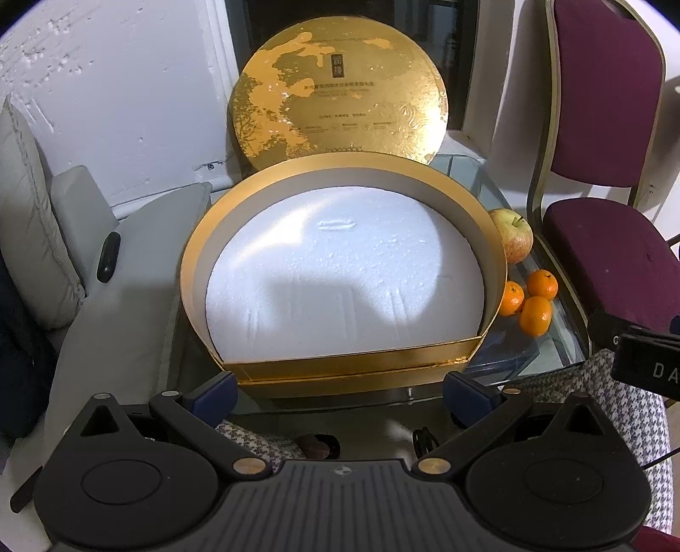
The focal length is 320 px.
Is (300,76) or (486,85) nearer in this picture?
(300,76)

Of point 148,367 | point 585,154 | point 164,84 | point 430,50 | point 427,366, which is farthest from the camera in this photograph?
point 430,50

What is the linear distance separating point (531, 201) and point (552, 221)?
0.246 feet

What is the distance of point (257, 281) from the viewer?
1.264ft

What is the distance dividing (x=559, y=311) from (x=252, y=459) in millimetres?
463

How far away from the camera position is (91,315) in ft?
1.23

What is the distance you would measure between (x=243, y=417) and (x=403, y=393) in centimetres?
18.9

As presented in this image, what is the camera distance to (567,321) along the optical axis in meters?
0.37

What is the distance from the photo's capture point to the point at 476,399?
0.342ft

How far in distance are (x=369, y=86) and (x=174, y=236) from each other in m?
0.40

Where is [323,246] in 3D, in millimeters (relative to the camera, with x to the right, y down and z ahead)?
(-30, -65, 413)

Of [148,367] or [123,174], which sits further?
[123,174]

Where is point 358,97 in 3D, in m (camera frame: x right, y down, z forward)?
(0.021, -0.325, 0.442)

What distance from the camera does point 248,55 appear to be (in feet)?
1.49

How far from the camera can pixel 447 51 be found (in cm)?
48.3

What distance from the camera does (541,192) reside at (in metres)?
0.51

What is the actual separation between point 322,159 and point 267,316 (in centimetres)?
25.3

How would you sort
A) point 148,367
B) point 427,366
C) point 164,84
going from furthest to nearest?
point 164,84, point 148,367, point 427,366

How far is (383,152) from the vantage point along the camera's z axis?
0.47 m

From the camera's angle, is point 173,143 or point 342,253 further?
point 173,143

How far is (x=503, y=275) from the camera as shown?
0.29 meters

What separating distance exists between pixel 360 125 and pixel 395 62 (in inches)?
5.52

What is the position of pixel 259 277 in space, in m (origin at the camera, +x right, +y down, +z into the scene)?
(-0.109, -0.025, 0.389)
